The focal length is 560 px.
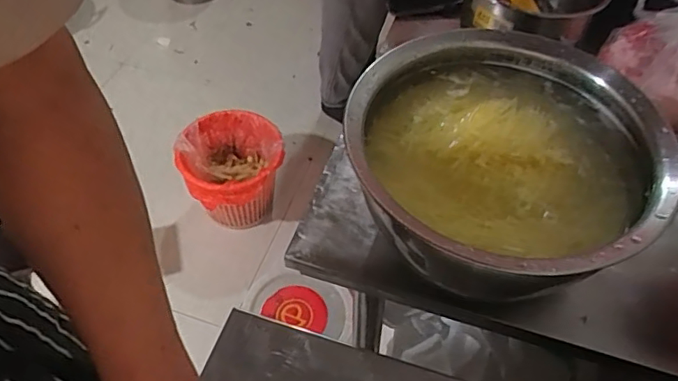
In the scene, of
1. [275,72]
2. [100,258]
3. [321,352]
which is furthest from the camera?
[275,72]

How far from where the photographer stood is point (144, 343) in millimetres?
354

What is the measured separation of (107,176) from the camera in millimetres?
349

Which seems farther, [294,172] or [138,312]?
[294,172]

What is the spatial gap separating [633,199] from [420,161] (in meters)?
0.187

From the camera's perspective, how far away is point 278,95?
1.807m

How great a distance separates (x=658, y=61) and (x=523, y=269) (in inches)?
16.19

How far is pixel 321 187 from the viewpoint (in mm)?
651

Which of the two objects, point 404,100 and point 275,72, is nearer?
point 404,100

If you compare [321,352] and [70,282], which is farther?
[321,352]

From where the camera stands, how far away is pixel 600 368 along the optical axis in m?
0.771

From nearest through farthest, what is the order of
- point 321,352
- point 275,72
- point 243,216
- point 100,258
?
point 100,258 < point 321,352 < point 243,216 < point 275,72

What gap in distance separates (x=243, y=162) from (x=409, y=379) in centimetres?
113.6

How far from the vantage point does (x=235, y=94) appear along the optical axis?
1818 millimetres

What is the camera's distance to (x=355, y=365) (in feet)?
1.448

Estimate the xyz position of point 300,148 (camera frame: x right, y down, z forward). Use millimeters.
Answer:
(-118, -126, 1693)

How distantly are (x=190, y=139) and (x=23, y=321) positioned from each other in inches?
41.53

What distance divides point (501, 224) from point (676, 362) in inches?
9.15

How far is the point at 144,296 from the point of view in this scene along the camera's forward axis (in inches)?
14.05

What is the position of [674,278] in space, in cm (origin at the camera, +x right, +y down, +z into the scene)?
(34.7, 9.1, 57.6)

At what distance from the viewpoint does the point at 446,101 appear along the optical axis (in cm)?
57.0

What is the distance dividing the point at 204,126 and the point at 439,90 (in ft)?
3.272

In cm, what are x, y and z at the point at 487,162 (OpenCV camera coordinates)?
(13.9, -2.6, 52.1)
